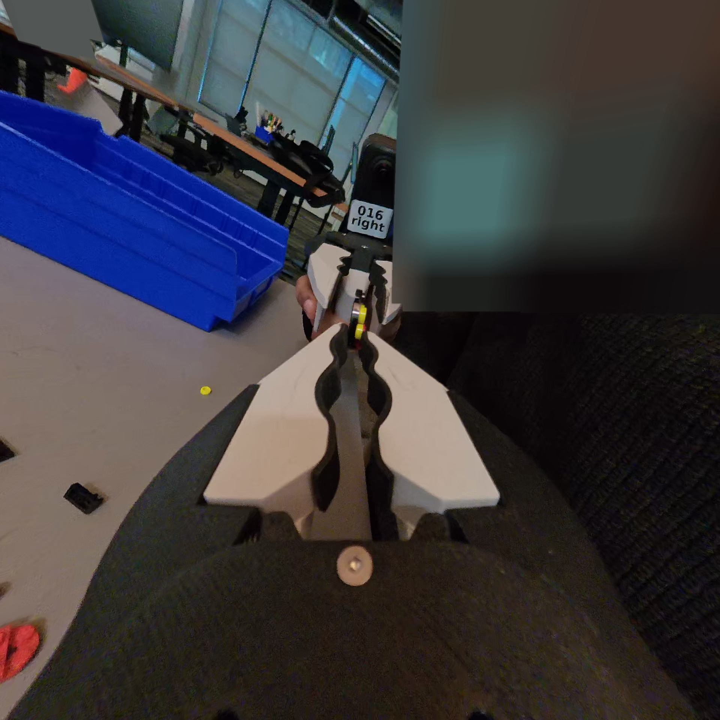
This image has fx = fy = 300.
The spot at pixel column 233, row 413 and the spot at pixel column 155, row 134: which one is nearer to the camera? The spot at pixel column 233, row 413
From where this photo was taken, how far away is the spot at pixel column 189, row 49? 4.90 metres
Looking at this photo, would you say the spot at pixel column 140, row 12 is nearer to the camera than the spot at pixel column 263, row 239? Nope
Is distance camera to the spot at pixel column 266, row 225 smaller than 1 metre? Yep
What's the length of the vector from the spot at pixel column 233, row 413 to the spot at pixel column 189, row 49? 7.50 metres
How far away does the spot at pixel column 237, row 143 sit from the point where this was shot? 1.33 metres
